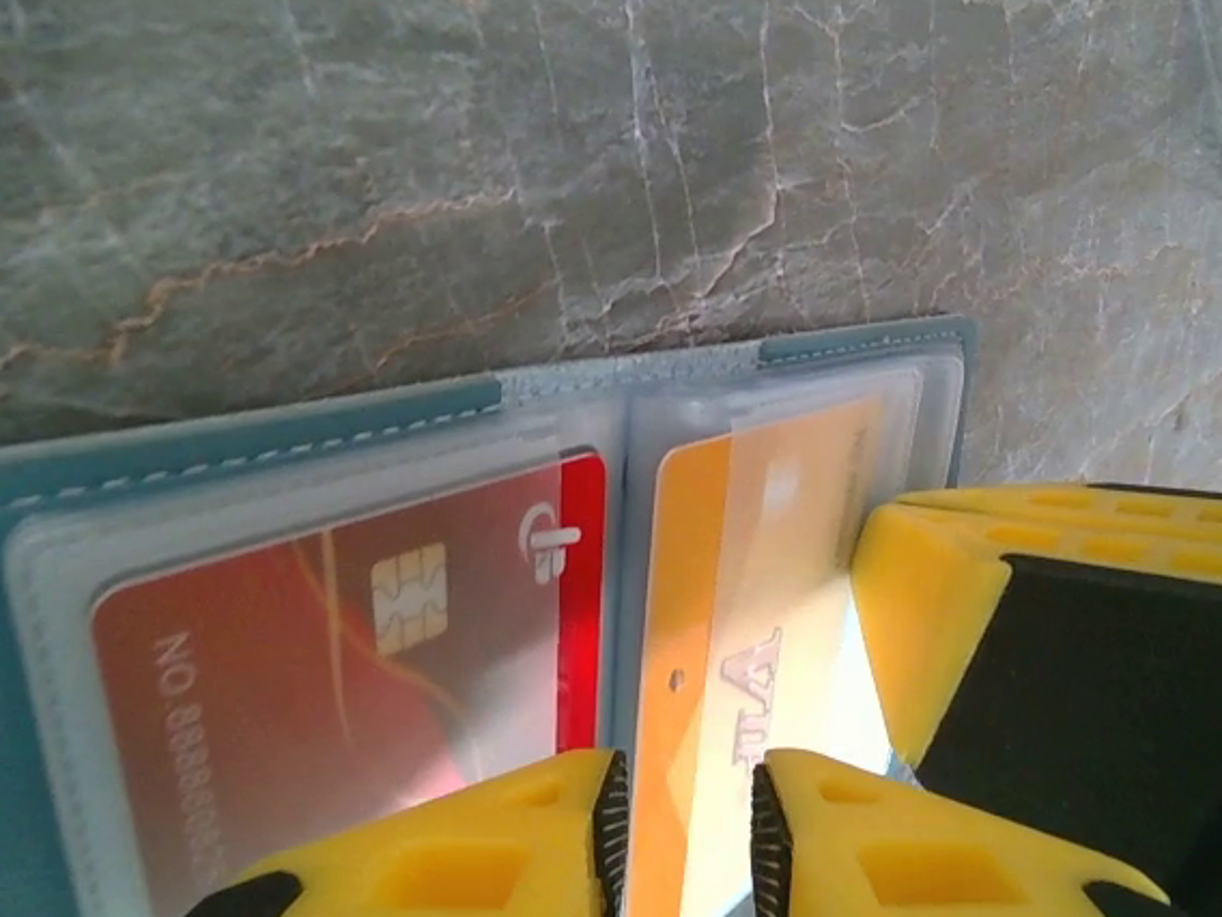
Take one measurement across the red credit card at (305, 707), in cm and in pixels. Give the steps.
Physical span ≈ 5.3 cm
Edges: (121, 761), (600, 623)
Span in the image = √((600 - 121)² + (761 - 623)²) = 498 px
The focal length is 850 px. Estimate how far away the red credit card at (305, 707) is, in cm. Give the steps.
Distance = focal length · physical span / span in the image = 850 · 5.3 / 498 = 9.0 cm
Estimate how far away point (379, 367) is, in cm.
8.8
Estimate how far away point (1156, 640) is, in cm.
9.8
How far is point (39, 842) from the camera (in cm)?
7.1
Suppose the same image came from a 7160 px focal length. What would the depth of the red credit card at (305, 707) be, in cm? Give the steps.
Distance = focal length · physical span / span in the image = 7160 · 5.3 / 498 = 76.2 cm
